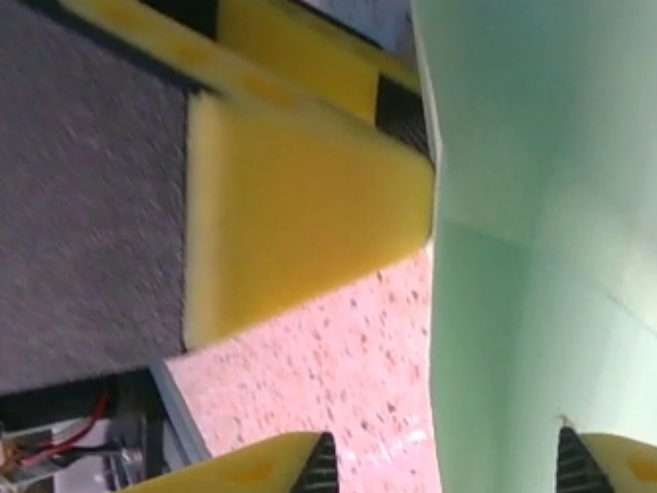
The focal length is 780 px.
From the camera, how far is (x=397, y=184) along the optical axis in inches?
4.43

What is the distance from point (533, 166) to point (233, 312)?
0.059 m

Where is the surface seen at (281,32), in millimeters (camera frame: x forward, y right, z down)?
(157, -9, -44)

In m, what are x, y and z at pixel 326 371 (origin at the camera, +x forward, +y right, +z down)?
(0.230, 0.000, 0.036)

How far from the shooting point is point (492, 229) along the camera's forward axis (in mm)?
141

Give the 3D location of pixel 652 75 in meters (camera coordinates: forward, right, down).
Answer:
(0.109, 0.048, -0.025)

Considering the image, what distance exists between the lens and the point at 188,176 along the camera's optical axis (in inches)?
3.92

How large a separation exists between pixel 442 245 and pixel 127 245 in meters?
0.064

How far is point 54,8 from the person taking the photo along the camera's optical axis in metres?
0.101

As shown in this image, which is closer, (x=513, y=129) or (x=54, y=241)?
(x=54, y=241)

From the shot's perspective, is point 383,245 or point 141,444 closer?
point 383,245

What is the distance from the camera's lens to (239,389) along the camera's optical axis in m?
0.305

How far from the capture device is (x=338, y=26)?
0.172 metres

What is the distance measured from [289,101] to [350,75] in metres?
0.049

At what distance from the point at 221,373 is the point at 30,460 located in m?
0.207

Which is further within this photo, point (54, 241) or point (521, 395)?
point (521, 395)

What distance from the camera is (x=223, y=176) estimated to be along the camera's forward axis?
0.099 meters

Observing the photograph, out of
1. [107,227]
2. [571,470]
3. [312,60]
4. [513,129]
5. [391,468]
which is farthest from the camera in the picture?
[391,468]

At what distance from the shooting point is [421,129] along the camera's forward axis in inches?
6.03

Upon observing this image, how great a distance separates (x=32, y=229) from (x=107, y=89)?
0.074ft

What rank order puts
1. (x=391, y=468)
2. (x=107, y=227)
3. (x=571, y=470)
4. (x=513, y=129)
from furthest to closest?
(x=391, y=468), (x=513, y=129), (x=107, y=227), (x=571, y=470)

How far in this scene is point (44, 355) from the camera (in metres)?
0.114
